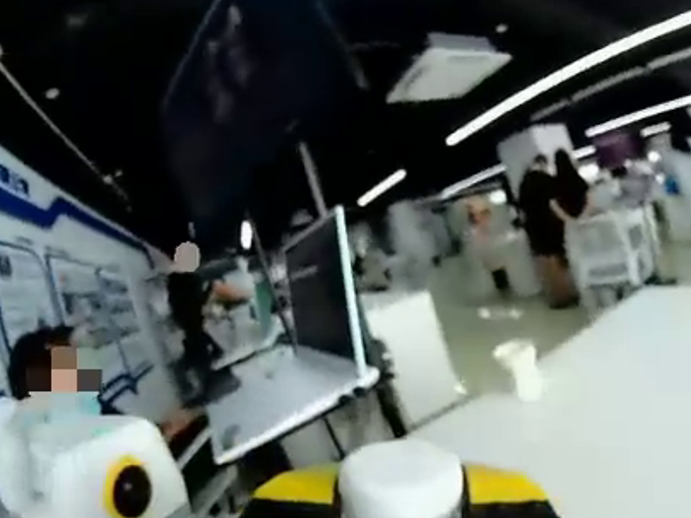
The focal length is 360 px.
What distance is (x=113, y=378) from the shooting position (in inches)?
102.24

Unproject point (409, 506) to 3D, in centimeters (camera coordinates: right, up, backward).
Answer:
(1.5, -6.3, -7.5)

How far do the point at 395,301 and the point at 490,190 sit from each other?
3.259 m

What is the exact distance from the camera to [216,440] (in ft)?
1.516

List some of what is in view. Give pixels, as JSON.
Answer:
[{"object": "white cap", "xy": [402, 486]}]

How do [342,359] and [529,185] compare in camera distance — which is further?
[529,185]

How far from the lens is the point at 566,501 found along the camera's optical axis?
0.885ft

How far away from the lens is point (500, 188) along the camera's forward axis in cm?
448.1

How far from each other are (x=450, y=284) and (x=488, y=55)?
3.119 m

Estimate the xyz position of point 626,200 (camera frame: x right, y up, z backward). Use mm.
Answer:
(2518, 636, -2553)

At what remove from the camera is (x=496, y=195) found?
4.508 metres

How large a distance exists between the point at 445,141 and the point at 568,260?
2821 mm

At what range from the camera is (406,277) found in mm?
5039

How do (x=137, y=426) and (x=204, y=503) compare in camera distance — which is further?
(x=204, y=503)

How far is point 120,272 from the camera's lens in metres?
3.469

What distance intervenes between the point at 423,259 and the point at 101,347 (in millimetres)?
4102

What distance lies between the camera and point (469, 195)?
4686 mm

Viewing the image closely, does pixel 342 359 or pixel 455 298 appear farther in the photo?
pixel 455 298
